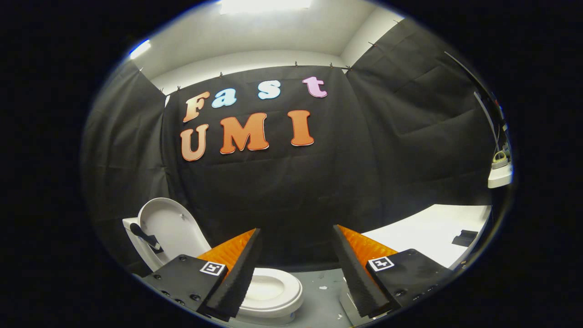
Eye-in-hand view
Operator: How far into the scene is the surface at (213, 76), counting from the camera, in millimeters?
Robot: 1301mm
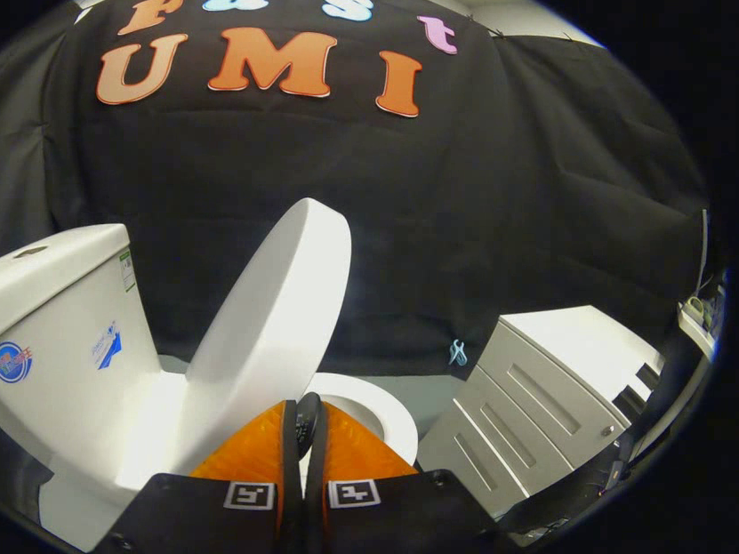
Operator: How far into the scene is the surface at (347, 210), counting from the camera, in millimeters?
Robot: 980mm
